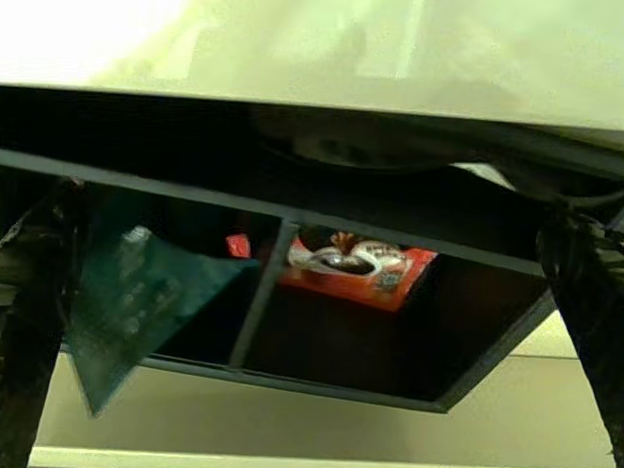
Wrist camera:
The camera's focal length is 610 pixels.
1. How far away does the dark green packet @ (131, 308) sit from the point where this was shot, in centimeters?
Around 17.2 cm.
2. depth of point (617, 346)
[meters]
Point (617, 346) sits about 0.105 m away.
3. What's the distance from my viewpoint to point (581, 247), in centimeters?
It's 12.4 cm away.
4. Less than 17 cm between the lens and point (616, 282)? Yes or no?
yes
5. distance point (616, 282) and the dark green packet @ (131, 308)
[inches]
~4.9 in
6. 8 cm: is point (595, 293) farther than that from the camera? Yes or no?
yes
